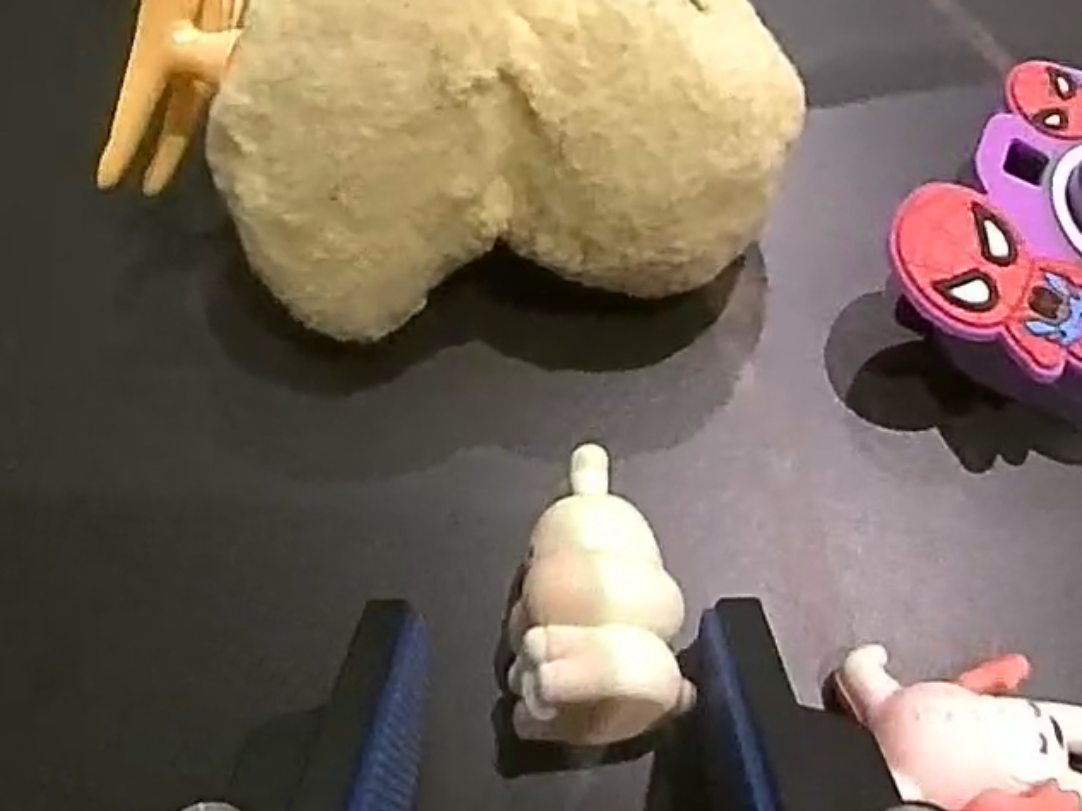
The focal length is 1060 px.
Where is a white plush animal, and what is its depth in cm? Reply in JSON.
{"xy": [600, 609], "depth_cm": 11.6}
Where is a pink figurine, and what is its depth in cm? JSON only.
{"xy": [969, 750], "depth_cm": 10.8}
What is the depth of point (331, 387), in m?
0.149
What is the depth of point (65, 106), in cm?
17.7
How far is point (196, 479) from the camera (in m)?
0.143
